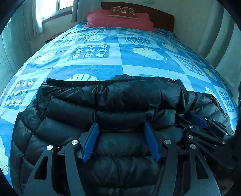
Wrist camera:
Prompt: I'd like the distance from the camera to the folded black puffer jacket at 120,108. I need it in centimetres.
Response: roughly 12.1 centimetres

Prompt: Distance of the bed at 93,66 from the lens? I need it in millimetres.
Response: roughly 251 millimetres

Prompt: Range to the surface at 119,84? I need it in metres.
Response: roughly 0.127 metres

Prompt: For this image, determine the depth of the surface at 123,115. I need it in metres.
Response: roughly 0.117 metres

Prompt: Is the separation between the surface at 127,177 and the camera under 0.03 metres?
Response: no

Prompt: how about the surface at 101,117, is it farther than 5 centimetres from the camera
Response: yes

